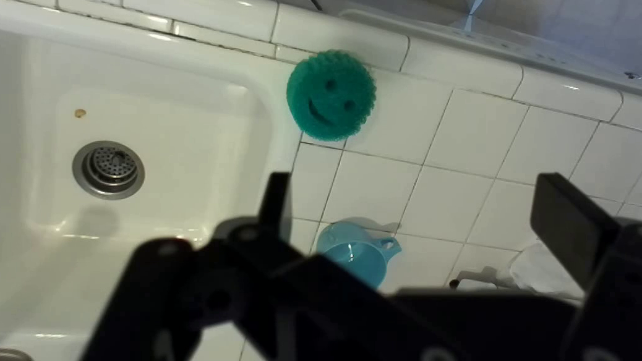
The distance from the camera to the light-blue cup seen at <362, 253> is 59.3 cm.
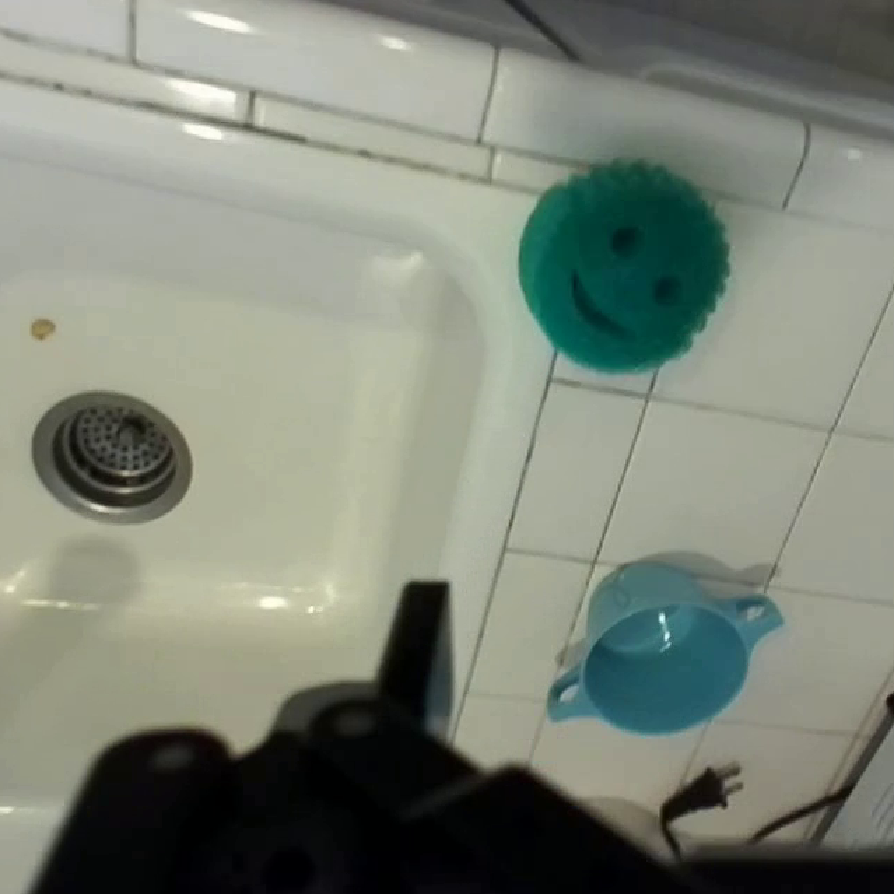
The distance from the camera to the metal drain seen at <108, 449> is 75.7 cm.
